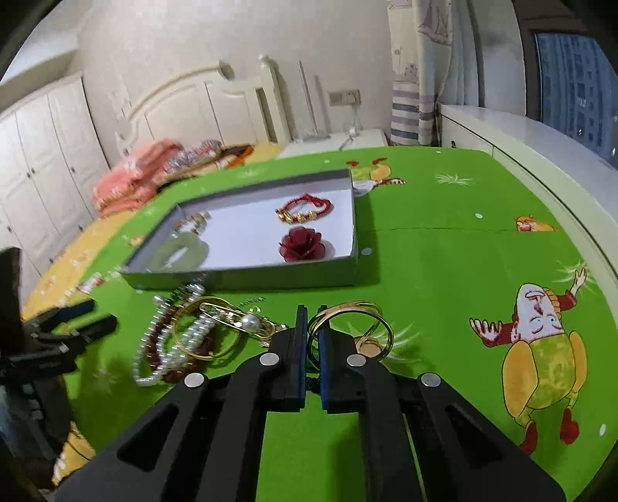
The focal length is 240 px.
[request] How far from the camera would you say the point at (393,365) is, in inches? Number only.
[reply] 5.3
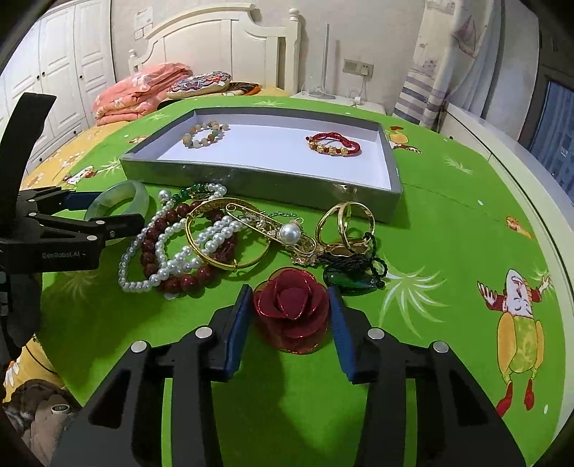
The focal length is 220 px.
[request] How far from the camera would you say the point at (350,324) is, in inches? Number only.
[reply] 3.2
